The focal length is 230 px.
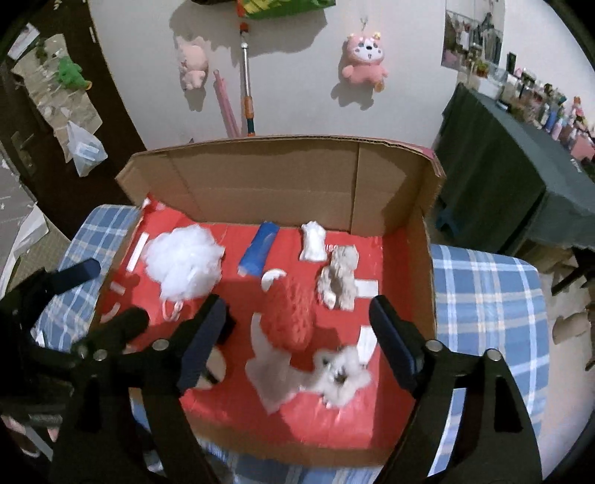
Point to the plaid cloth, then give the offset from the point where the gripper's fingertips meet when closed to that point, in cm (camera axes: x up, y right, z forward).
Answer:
(487,298), offset (-4.3, 25.1, 8.5)

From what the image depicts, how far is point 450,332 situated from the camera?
20.4 cm

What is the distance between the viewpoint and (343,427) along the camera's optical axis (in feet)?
0.54

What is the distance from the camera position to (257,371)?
20.1cm

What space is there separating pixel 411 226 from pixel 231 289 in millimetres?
223

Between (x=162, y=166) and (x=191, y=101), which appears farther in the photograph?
(x=191, y=101)

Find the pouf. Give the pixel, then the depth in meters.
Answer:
[184,263], 0.225 meters

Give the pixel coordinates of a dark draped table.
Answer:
[498,164]

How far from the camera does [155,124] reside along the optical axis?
3.701 ft

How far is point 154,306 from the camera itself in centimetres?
25.3

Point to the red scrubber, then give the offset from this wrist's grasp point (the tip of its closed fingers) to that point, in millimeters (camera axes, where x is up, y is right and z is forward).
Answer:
[294, 313], offset (-28, -2, 59)

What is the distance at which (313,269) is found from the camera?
271 millimetres

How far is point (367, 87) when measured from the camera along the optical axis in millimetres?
803

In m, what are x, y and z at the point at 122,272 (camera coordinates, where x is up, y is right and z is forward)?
(-0.047, -0.231, 0.241)

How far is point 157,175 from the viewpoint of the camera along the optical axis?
0.26m

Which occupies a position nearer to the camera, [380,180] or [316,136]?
[316,136]

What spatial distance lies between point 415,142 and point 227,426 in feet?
4.05

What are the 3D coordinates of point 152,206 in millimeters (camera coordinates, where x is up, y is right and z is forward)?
(46, -211, 291)

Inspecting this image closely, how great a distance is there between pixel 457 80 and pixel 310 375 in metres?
1.14

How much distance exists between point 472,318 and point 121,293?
17.77 inches

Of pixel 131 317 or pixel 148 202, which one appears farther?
pixel 148 202
